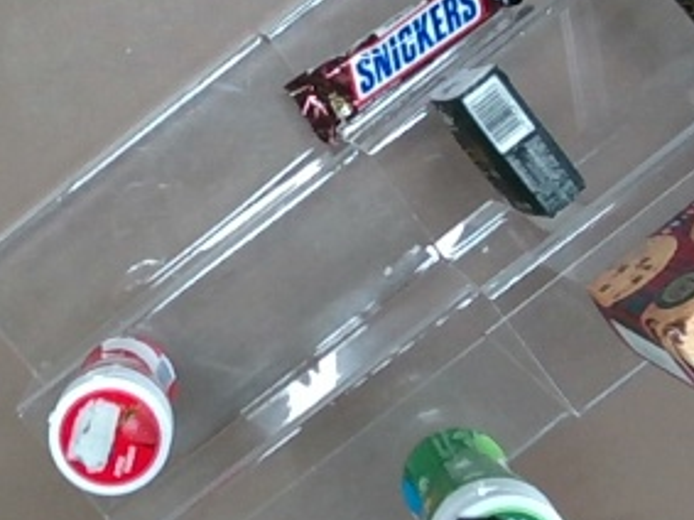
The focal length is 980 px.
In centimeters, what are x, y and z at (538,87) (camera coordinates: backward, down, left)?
(-59.9, -10.5, -11.5)

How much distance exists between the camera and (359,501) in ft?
1.73

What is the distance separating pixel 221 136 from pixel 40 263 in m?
0.13

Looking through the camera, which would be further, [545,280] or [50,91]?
[50,91]

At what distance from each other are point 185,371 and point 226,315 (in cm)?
4.4

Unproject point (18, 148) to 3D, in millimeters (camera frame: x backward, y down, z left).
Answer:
(-566, -67, 197)

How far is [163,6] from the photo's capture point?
1.855 feet

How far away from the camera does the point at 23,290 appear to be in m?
0.58

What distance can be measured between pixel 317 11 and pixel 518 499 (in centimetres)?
31.7

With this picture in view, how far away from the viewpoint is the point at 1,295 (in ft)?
1.89

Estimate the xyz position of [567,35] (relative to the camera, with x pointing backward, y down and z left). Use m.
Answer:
(-0.597, -0.136, -0.133)

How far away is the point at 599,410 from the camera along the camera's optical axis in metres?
0.64

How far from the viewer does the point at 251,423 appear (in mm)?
600

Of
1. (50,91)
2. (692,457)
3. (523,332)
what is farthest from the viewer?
(692,457)

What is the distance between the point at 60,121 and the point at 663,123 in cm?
36.2

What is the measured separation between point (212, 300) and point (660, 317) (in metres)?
0.28

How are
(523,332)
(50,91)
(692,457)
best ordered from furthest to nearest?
1. (692,457)
2. (50,91)
3. (523,332)

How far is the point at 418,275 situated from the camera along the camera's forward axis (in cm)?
60.3

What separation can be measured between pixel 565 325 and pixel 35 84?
329 mm

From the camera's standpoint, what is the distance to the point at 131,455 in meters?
0.43

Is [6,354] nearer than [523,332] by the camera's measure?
No

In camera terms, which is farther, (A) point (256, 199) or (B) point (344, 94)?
(A) point (256, 199)

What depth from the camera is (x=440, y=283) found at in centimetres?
57.0
